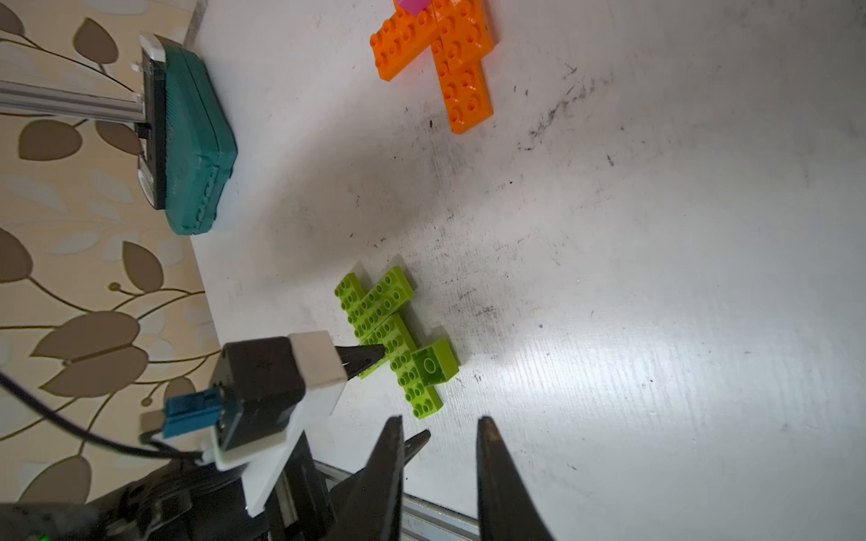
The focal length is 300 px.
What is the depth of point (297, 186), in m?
0.374
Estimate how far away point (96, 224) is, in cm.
64.3
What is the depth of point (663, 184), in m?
0.168
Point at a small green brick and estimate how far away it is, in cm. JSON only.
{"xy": [434, 361], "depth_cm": 26.9}
